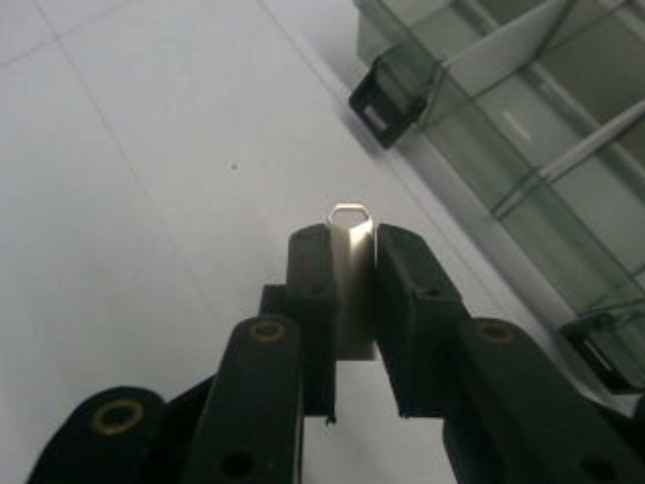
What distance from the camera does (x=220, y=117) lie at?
0.630 feet

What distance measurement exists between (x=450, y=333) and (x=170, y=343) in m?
0.124

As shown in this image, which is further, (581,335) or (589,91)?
(589,91)

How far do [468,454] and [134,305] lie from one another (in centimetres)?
14.1

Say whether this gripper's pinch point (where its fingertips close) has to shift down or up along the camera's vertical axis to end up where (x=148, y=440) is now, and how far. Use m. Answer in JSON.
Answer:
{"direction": "down", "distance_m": 0.018}

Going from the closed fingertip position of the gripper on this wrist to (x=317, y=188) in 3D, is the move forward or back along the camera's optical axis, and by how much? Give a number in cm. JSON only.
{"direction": "forward", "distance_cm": 6.9}

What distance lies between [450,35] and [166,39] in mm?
132

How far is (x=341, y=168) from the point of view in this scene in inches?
7.24

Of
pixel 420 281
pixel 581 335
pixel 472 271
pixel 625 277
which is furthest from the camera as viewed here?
pixel 472 271

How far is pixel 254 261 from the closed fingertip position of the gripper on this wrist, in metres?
0.069

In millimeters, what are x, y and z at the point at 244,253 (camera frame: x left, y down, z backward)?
(31, 4, -175)

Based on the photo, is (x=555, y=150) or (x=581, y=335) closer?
(x=581, y=335)

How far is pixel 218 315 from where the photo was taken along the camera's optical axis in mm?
168

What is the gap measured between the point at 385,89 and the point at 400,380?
12.2 centimetres

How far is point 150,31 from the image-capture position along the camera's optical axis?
20.6cm

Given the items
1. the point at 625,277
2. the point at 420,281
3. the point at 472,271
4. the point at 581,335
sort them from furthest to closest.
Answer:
1. the point at 472,271
2. the point at 581,335
3. the point at 625,277
4. the point at 420,281

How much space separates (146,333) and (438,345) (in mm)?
129

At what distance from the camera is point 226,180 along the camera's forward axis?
0.602 feet

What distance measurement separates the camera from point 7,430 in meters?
0.157

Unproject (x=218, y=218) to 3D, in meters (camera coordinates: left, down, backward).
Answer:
(0.043, -0.010, -0.179)

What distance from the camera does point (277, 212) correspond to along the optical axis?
0.588 feet

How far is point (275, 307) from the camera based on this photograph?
0.278 feet

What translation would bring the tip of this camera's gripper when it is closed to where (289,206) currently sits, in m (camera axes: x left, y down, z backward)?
(0.020, -0.021, -0.067)

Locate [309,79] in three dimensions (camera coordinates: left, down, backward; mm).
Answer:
(6, -73, -197)

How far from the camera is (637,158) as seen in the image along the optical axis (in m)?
0.178

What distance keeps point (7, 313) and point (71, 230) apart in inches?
1.58

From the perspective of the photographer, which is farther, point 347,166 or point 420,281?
point 347,166
